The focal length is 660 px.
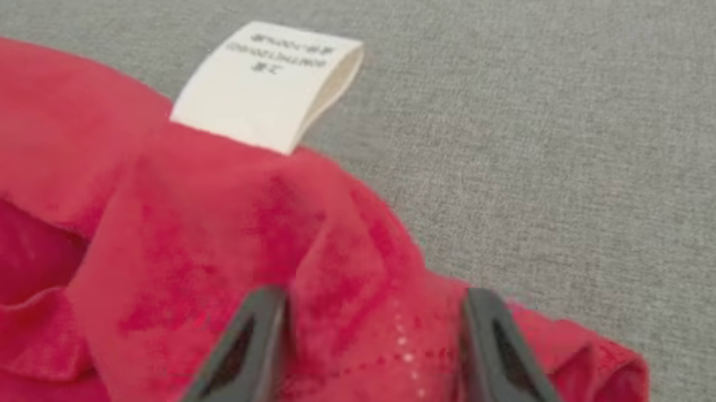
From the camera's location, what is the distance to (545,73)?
227 millimetres

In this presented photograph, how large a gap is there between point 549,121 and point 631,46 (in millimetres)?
56

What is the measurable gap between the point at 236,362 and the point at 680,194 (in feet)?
0.47

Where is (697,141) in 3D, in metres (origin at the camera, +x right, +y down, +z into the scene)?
(0.102, -0.018, 0.197)

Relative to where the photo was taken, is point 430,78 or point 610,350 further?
point 430,78

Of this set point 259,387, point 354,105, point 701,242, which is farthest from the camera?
point 354,105

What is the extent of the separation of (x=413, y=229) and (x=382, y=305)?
3.25 inches

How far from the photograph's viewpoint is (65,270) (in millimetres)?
154

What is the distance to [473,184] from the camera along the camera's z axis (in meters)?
0.19

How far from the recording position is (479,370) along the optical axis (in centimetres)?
8.7

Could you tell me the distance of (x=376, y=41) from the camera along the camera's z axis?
25.1 cm

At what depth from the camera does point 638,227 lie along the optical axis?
17.6cm

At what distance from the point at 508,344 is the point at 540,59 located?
16.3 cm

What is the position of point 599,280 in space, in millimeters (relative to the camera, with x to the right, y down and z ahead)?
(61, 20, 166)

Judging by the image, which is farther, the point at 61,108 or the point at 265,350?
the point at 61,108

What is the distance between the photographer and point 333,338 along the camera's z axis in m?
0.10

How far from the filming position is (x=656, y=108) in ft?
0.69

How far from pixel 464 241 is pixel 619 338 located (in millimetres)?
46

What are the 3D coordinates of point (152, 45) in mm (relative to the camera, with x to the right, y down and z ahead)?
(-80, -60, 260)

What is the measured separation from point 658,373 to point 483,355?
8.1 centimetres

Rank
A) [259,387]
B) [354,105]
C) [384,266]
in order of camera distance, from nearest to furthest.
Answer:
[259,387], [384,266], [354,105]

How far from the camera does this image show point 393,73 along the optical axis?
23.3cm

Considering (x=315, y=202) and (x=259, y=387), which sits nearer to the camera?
(x=259, y=387)
